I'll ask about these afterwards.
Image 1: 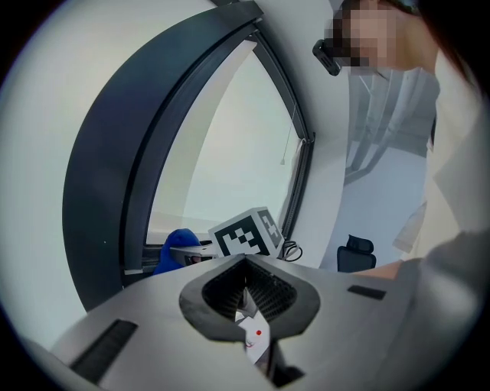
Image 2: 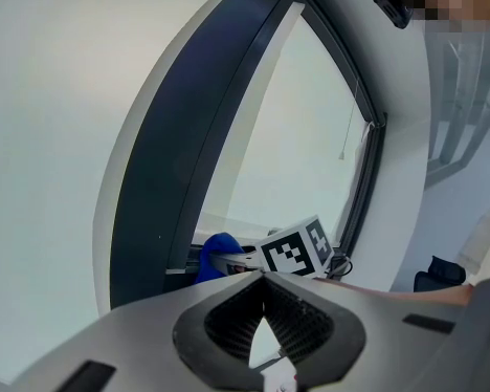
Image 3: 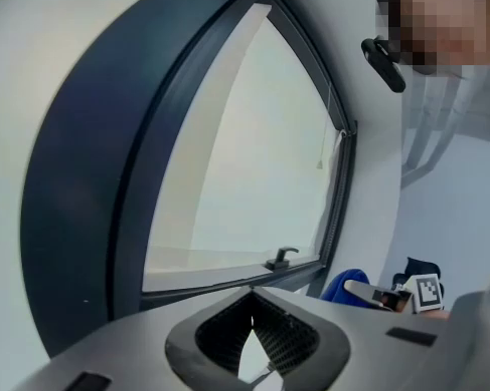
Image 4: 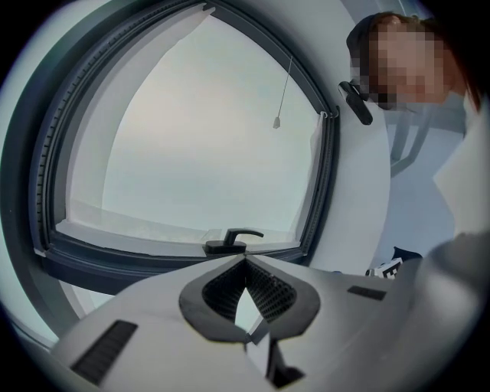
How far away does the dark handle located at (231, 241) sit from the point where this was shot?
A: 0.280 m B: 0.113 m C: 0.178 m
A
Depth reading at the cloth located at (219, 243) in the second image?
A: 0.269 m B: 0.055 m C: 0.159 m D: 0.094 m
A
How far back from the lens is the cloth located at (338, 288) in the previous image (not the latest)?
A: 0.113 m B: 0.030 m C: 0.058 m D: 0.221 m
D
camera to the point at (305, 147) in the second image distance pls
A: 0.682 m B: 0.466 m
B
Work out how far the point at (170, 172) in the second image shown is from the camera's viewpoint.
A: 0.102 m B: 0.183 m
B
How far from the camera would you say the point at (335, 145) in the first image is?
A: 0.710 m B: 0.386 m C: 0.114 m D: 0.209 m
A
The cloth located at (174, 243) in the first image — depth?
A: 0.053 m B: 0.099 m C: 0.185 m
C
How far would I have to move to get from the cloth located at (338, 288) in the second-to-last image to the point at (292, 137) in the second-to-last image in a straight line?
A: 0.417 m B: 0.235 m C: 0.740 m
A
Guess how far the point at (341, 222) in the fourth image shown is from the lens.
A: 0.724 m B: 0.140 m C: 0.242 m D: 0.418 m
D
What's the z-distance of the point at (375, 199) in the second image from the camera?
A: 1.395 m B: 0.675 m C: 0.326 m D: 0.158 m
B
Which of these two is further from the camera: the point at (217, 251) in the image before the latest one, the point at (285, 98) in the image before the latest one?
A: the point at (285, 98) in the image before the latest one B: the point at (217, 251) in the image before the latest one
A
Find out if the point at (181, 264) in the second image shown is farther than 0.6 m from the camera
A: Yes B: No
B
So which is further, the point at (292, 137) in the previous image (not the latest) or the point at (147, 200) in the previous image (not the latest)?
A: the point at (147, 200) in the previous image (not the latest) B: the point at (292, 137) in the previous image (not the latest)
B
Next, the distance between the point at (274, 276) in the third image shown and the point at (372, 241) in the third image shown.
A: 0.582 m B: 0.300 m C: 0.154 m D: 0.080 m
A
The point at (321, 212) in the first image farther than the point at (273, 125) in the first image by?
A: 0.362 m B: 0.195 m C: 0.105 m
B
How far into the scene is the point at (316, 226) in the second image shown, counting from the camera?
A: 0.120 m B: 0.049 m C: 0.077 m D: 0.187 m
D
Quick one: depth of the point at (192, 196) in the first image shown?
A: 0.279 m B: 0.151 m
A
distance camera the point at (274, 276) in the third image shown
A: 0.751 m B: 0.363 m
B
